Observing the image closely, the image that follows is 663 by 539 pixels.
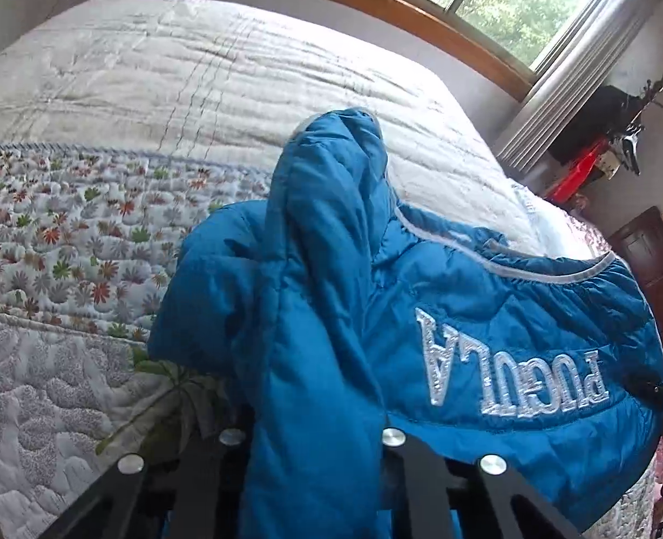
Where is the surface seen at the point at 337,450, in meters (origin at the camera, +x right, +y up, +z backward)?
(0.002, -0.045, -0.074)

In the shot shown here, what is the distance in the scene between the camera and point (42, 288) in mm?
150

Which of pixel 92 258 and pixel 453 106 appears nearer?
pixel 92 258

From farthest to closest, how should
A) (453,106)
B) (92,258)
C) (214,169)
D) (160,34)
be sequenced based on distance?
(453,106)
(160,34)
(214,169)
(92,258)

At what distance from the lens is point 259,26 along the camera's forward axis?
20.69 inches

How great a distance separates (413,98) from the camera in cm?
56.5

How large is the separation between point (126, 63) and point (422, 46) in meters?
1.482

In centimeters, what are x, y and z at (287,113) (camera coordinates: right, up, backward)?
(-4.9, 18.2, -35.4)

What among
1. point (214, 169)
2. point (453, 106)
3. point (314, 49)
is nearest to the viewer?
point (214, 169)

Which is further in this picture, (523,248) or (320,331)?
(523,248)

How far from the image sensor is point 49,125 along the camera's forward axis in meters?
0.217

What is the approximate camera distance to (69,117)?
0.232 metres

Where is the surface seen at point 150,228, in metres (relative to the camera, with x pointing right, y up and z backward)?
(-0.125, 0.030, -0.205)

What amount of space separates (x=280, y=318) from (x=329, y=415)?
3.1 cm

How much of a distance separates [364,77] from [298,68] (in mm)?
138

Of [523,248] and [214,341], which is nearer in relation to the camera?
[214,341]

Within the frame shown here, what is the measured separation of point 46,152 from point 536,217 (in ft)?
5.211

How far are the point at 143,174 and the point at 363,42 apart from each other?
28.93 inches

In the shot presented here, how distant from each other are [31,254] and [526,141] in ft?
6.919

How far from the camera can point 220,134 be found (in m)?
0.290

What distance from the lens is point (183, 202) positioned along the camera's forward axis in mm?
227

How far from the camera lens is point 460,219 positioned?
37.3 cm

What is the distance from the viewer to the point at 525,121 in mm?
1500
